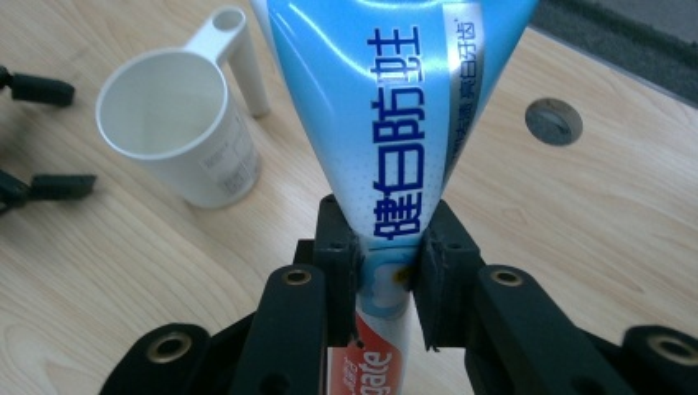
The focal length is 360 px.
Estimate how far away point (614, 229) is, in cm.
27.5
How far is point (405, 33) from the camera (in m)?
0.07
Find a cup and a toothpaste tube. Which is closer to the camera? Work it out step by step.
Cup: pixel (170, 124), depth ≈ 25.8 cm
Toothpaste tube: pixel (390, 65), depth ≈ 6.5 cm
Comparison: 6.5 < 25.8
Closer to the camera: toothpaste tube
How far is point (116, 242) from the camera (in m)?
0.27
